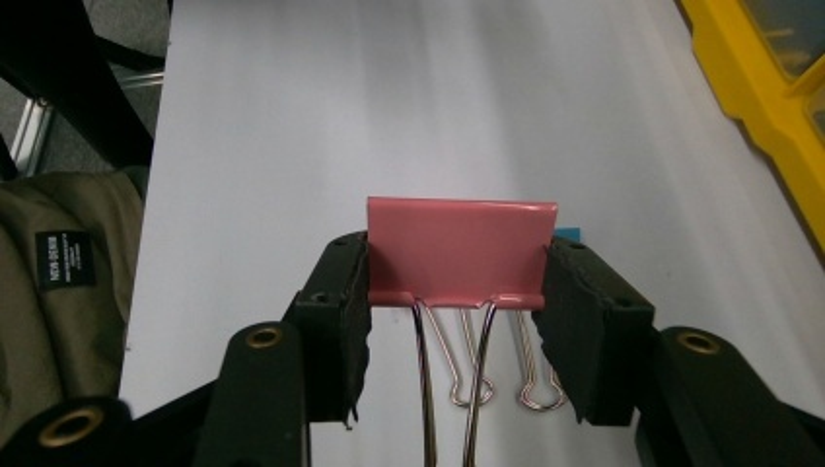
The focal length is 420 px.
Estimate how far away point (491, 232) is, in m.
0.082
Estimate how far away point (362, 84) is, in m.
0.254
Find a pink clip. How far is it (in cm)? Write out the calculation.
Position in the image: (456, 250)
Endpoints: (370, 251), (545, 257)
Apparent size = √((545 - 370)² + (257 - 251)²) = 175 px
Actual size ≈ 3.5 cm
Distance = focal length · actual size / apparent size = 420 · 3.5 / 175 = 8.4 cm
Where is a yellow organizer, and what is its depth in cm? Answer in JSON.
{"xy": [757, 35], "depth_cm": 21.0}
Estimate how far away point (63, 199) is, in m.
0.340
